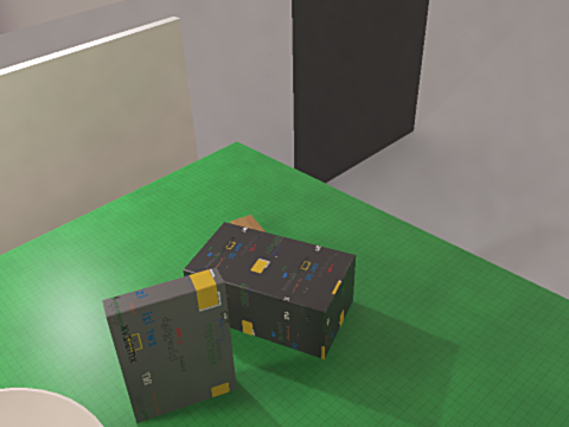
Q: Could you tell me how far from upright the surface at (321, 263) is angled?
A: ~90°.
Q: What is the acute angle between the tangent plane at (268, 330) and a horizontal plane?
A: ~90°.
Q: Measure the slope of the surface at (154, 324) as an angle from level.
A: ~90°.
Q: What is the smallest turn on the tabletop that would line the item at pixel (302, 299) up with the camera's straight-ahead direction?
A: ~66°.
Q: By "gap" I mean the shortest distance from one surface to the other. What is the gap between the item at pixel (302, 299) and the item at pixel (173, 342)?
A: ~59 millimeters.
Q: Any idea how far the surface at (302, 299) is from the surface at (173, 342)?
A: ~149 millimeters.
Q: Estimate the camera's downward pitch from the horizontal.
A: ~35°.
